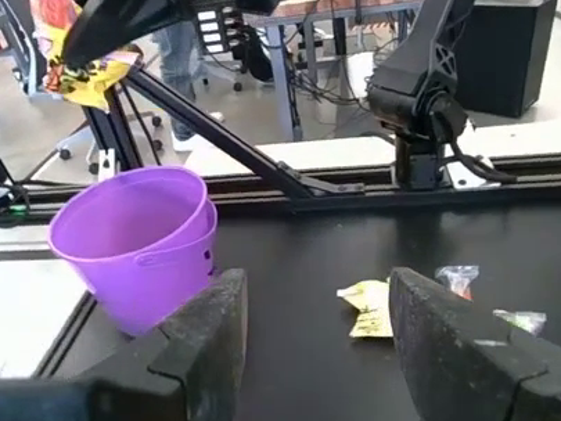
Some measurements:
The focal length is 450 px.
What is the Euclidean distance between the spot at (536, 323) and the candy at (117, 72), in metres? Round it. Just the number.
0.37
Compare the depth of the spot at (93, 274) and the candy at (117, 72). Which is farther?
spot at (93, 274)
The spot at (218, 107) and the spot at (60, 33): which is further from the camera?
spot at (218, 107)
If I'm looking through this camera, how far away is the spot at (119, 263), in metres? Round it. Just the number.
0.35
Given the spot at (21, 201) and the spot at (536, 323), return the one closer to the camera.
spot at (536, 323)
